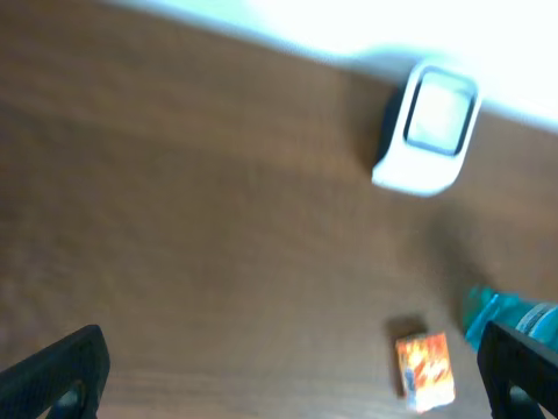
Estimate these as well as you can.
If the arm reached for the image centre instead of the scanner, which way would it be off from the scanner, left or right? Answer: left
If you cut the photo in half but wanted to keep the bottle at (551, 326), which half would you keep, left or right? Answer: right
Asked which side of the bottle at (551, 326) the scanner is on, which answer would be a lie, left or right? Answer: right
